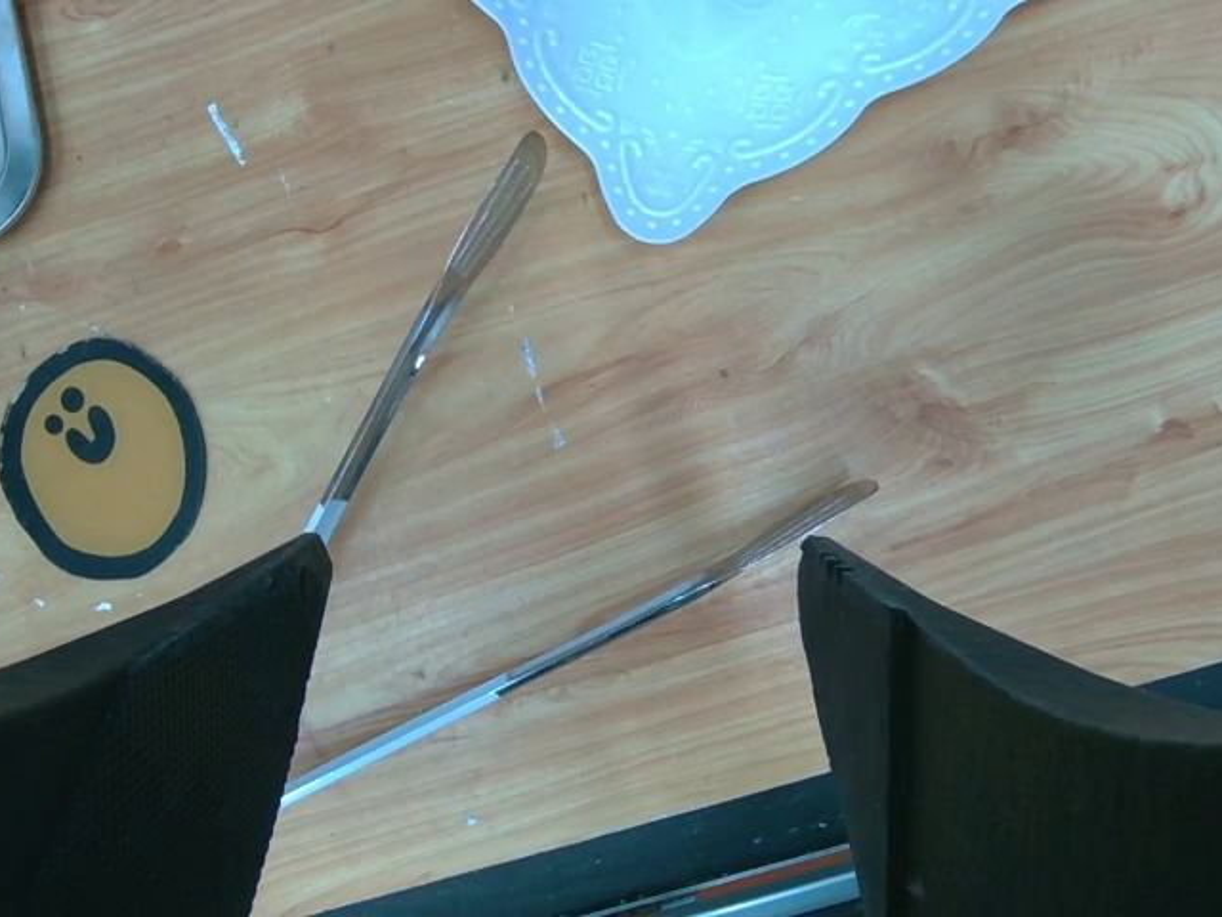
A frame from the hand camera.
1. To grasp the smiley coaster located at <102, 447>, what opening width is needed? I need it in meters.
Approx. 0.085 metres
2. Find the depth of the smiley coaster located at <102, 447>. I need it in meters.
Approx. 0.314 metres
